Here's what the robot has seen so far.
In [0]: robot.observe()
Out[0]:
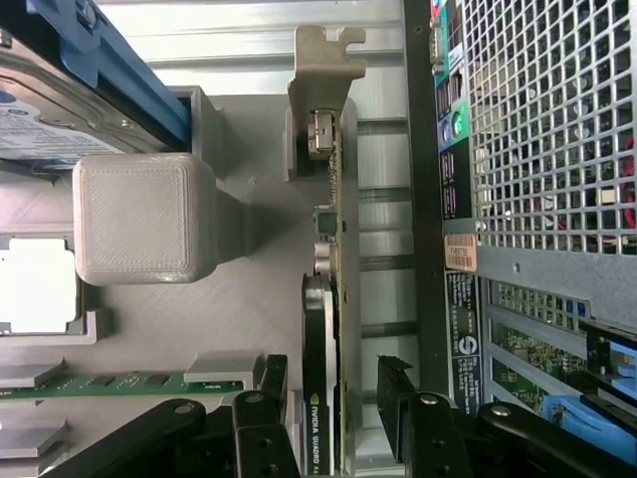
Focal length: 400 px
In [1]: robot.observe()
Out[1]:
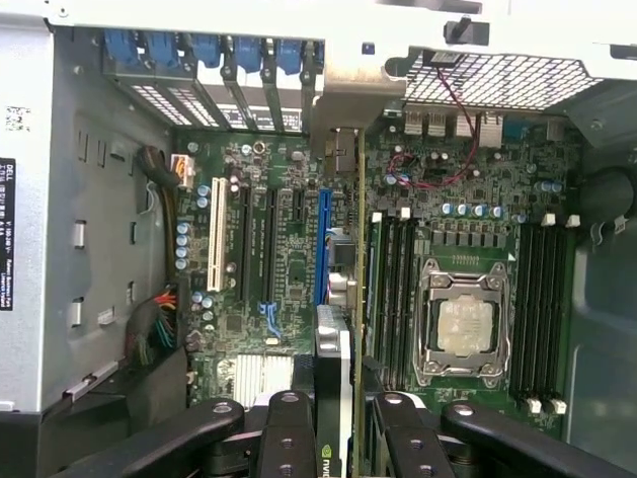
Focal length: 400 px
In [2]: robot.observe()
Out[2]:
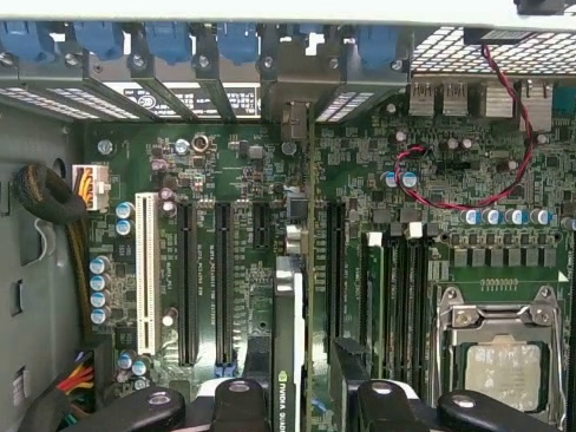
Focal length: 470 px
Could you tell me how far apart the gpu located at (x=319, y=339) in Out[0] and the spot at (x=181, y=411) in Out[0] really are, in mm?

65 millimetres

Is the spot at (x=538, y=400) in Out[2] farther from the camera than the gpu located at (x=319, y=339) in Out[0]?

yes

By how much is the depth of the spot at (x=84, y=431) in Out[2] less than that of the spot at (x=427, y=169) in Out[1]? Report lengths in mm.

228 millimetres

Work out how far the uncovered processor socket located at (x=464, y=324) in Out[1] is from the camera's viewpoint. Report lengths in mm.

315 millimetres

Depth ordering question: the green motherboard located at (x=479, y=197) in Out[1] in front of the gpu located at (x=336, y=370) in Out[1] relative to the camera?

no

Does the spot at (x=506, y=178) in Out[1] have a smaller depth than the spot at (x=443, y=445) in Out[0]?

no

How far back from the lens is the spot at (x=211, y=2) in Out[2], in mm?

102 millimetres

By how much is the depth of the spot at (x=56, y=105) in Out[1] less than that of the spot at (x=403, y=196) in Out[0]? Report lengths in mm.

66 millimetres

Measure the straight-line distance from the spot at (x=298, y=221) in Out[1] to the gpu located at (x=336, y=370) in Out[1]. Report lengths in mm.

198 millimetres

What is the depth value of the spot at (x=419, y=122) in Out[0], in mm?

216 millimetres

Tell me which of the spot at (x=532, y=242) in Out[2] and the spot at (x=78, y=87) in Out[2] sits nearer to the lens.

the spot at (x=78, y=87) in Out[2]

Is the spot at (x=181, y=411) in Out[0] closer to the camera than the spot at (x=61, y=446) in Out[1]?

yes

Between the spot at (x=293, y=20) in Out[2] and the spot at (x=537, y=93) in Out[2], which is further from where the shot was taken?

the spot at (x=537, y=93) in Out[2]

